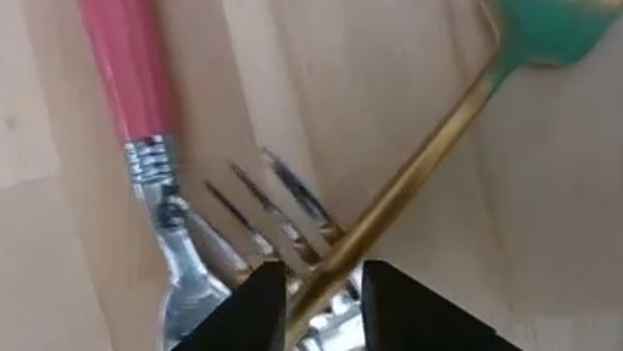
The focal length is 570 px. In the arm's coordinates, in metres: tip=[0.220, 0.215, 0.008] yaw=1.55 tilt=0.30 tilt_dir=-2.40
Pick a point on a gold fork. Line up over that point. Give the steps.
Gold fork: pixel (457, 111)
Going straight down, the gripper lands at: (330, 262)
Gap right in the image ≈ 0.026 m
Gap up in the image ≈ 0.033 m
Image right, in the arm's axes = (cos(yaw), sin(yaw)) = (cos(1.55), sin(1.55)) = (0.021, 1.000)
Image up, in the arm's axes = (-sin(yaw), cos(yaw)) = (-1.000, 0.021)
Move = gap right × image right + gap up × image up = 0.026 × (0.021, 1.000) + 0.033 × (-1.000, 0.021) = (-0.032, 0.027) m
Target = tip + move = (0.220, 0.215) + (-0.032, 0.027) = (0.188, 0.242) m
Distance to move = √((-0.032)² + 0.027²) = 0.042 m
Lined up before the move (within 0.02 m)? 0.042 ≥ 0.02, so no
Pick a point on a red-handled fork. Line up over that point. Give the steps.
Red-handled fork: pixel (114, 23)
Going straight down, the gripper lands at: (330, 262)
Gap right in the image ≈ -0.047 m
Gap up in the image ≈ 0.052 m
Image right, in the arm's axes = (cos(yaw), sin(yaw)) = (cos(1.55), sin(1.55)) = (0.021, 1.000)
Image up, in the arm's axes = (-sin(yaw), cos(yaw)) = (-1.000, 0.021)
Move = gap right × image right + gap up × image up = -0.047 × (0.021, 1.000) + 0.052 × (-1.000, 0.021) = (-0.053, -0.046) m
Target = tip + move = (0.220, 0.215) + (-0.053, -0.046) = (0.167, 0.169) m
Distance to move = √((-0.053)² + (-0.046)²) = 0.070 m
Lined up before the move (within 0.02 m)? 0.070 ≥ 0.02, so no
